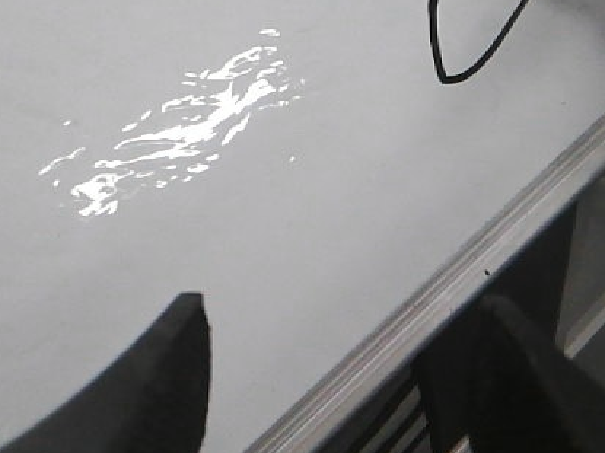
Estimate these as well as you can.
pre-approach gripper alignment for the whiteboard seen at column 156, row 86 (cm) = left: 6.2, then up: 0.2
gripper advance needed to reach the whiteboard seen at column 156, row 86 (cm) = 14.4
